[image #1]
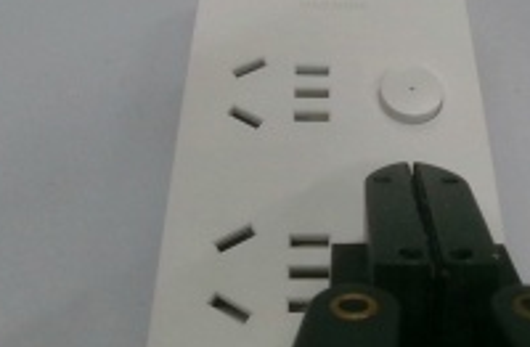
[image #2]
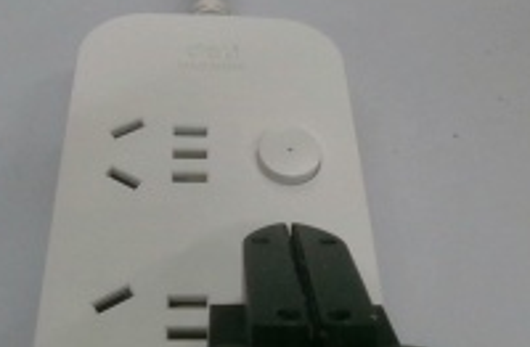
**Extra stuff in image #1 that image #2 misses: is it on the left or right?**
left

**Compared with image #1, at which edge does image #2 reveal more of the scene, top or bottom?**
top

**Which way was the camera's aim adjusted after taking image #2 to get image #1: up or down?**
down

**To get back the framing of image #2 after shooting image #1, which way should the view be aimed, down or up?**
up

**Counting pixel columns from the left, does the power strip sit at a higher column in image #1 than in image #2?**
yes

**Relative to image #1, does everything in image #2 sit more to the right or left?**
left

